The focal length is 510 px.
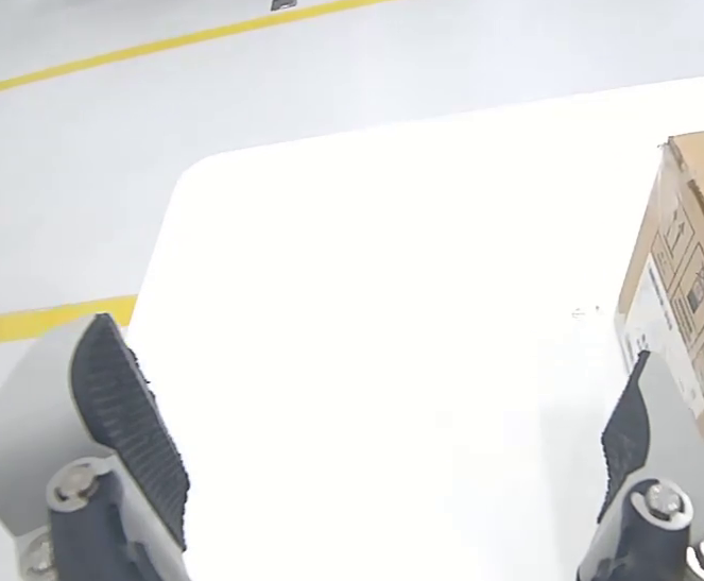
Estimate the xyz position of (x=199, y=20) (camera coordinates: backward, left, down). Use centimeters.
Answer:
(-229.5, 66.4, -117.1)

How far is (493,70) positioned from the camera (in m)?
1.629

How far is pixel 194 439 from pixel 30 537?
0.331 m

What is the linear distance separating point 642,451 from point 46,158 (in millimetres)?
2210

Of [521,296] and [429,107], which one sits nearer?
[521,296]

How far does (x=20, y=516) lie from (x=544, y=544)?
301 mm

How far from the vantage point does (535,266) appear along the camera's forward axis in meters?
0.425

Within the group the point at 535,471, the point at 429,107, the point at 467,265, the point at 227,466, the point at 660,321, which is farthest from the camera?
the point at 429,107

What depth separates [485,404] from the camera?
362 mm

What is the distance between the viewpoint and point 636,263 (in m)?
0.315

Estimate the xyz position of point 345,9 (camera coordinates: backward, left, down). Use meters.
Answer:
(-2.075, 0.024, -1.116)

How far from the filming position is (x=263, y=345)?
0.439 metres

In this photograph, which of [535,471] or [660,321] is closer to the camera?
[660,321]

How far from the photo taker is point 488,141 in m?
0.530

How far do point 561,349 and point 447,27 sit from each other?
1.772m

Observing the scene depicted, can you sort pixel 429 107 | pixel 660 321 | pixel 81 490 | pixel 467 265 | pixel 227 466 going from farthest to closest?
pixel 429 107 → pixel 467 265 → pixel 227 466 → pixel 660 321 → pixel 81 490

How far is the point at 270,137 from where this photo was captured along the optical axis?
166.7 centimetres

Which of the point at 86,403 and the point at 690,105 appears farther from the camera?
the point at 690,105

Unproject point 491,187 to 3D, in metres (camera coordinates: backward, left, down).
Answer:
(-0.491, -0.135, -0.100)

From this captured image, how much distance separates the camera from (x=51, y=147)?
6.383 feet

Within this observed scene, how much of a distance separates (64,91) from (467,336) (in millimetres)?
2357

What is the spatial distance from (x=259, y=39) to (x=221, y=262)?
184.5cm

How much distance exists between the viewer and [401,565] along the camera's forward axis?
0.309 m
